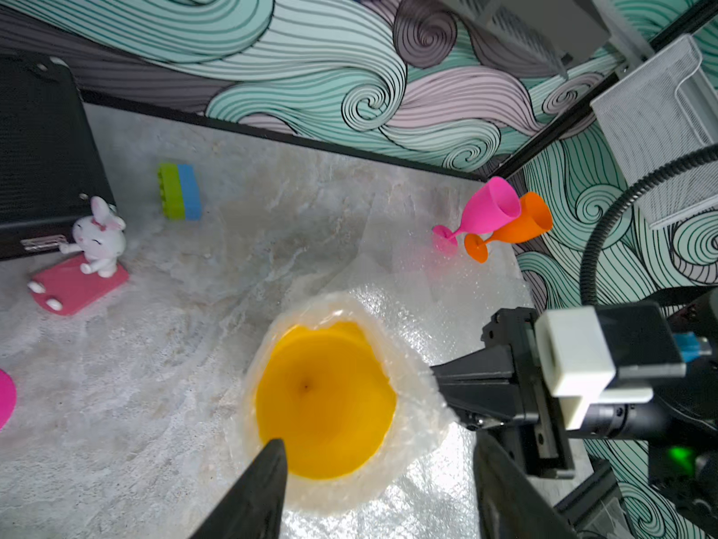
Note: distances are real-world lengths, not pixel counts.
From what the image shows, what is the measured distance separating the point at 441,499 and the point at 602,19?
0.730m

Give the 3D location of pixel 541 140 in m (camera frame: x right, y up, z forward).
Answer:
(0.469, 0.309, 0.745)

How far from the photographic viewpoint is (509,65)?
0.558 meters

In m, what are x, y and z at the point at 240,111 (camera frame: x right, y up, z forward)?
(-0.203, 0.256, 0.542)

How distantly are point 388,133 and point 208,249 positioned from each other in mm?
428

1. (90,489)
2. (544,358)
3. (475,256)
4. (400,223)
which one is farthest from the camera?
(475,256)

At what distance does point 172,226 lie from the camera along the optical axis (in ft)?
1.399

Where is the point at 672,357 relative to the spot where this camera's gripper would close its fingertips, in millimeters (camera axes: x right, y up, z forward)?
(122, 18, 20)

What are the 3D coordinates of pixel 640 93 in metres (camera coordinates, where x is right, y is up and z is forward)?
(0.528, 0.309, 0.532)

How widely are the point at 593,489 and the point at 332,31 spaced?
0.942 m

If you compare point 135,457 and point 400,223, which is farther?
point 400,223

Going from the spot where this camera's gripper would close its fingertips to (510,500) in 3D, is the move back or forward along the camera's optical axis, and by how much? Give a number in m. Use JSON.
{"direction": "back", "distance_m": 0.025}

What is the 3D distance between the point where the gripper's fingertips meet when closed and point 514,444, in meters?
0.149

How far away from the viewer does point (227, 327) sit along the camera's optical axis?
409 mm

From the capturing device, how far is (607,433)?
189 mm

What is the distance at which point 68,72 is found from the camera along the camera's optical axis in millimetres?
385

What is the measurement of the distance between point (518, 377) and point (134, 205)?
478 mm

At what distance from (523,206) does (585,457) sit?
53.3 cm

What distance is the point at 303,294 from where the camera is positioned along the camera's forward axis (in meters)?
0.472

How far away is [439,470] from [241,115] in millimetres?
645

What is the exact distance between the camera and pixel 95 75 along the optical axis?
0.447m

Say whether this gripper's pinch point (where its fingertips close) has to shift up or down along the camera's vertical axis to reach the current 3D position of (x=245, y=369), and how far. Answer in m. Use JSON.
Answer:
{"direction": "down", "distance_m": 0.069}

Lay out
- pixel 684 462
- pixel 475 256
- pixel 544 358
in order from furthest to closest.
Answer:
pixel 475 256 → pixel 684 462 → pixel 544 358

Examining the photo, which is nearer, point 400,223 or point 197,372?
point 197,372

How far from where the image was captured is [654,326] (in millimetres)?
121

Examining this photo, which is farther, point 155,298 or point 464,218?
point 464,218

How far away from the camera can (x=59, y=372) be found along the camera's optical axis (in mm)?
328
